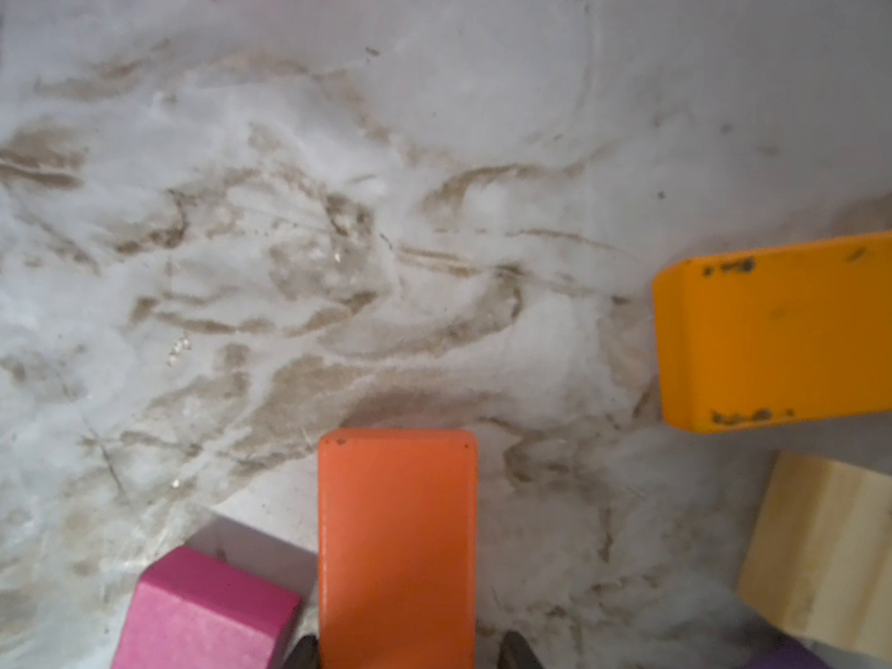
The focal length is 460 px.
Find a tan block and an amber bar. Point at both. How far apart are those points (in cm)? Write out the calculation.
Tan block: pixel (870, 558), depth ≈ 8.0 cm
Amber bar: pixel (850, 318), depth ≈ 7.8 cm
Offset across the image ≈ 3.9 cm
Depth offset = 8.0 − 7.8 = 0.2 cm
Distance = √(offset across the image² + depth offset²) = √(3.9² + 0.2²) = 3.9 cm
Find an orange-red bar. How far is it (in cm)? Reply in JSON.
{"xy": [398, 558], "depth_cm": 8.4}
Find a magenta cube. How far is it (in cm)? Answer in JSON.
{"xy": [199, 650], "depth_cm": 8.9}
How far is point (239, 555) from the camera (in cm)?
10.3
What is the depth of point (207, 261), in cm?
9.9
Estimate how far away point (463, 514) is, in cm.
8.3
